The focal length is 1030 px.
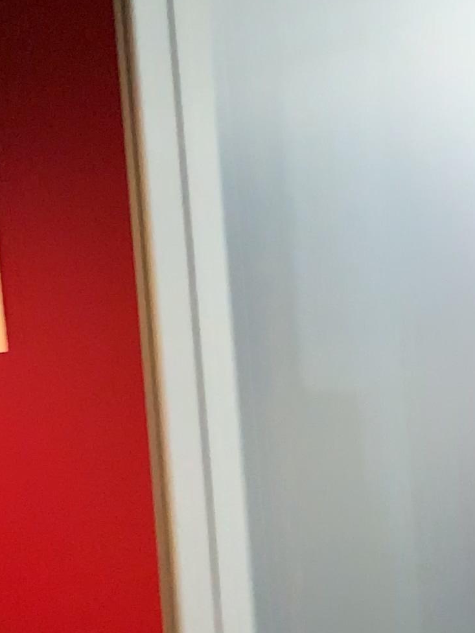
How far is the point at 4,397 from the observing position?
4.17ft

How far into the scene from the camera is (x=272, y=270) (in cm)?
104

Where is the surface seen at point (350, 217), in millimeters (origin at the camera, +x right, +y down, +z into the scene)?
(101, -89, 925)

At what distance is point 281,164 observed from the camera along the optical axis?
1.03 metres

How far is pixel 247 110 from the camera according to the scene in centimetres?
104

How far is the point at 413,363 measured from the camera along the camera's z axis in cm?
85

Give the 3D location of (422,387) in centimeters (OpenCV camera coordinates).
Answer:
(15, 6, 84)

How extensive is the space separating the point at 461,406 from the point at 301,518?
329 millimetres

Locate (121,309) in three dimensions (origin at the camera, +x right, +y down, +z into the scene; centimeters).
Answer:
(-12, -1, 105)

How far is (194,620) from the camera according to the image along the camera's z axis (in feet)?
3.42

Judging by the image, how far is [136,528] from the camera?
1.06m

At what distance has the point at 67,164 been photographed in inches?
43.5

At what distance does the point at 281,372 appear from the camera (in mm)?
1046
